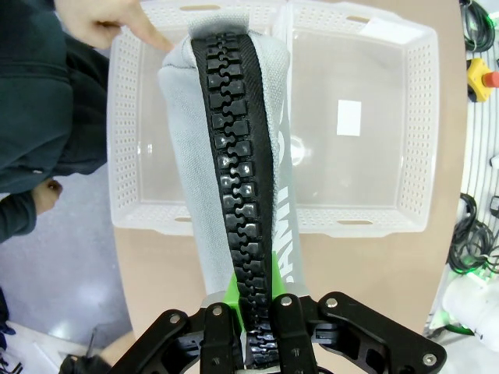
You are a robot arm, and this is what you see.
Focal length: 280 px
<question>What's the distance to the white sticker @ (348, 118) from the camera position, in cm?</question>
<answer>Looks like 38 cm.</answer>
<question>the depth at the grey pouch @ (226, 179), in cm?</question>
<answer>Somewhere near 10 cm.</answer>
<question>How far apart, point to point, are the grey pouch @ (226, 179) and the white sticker @ (348, 118), in cm?</question>
<answer>33 cm or so.</answer>
<question>how big is the white sticker @ (348, 118) lengthwise
[cm]</question>
<answer>It measures roughly 5 cm.</answer>
